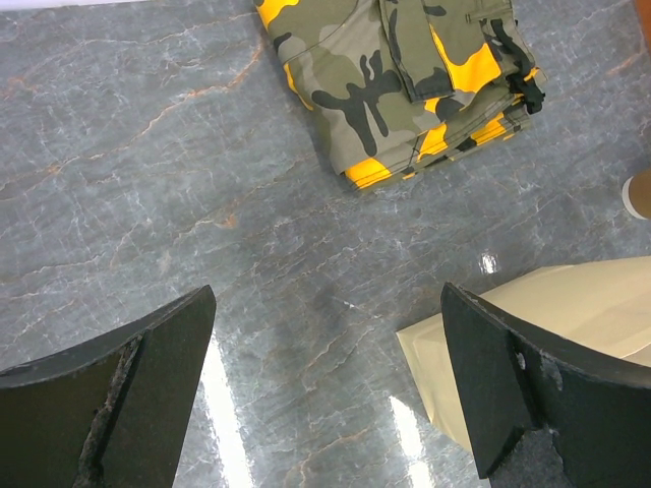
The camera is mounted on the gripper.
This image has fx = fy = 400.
Range to the point at (580, 411)? I need it in centimetres. Reply in plain English. I'd estimate 6.7 cm.
Range to the point at (390, 284)? I need it in centimetres. Reply in plain English. I'd estimate 45.5 cm.
Range to the point at (212, 26)? I need it in centimetres. Reply in plain English. I'd estimate 45.3 cm.
Range to the point at (373, 103)? I need it in centimetres. Reply in plain English. I'd estimate 43.2 cm.
